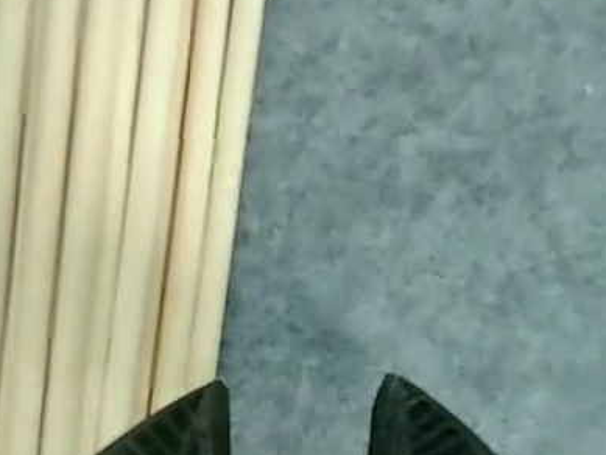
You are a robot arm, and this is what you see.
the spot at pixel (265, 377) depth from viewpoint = 133mm.
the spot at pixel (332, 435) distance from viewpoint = 133mm.
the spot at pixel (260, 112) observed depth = 131mm.
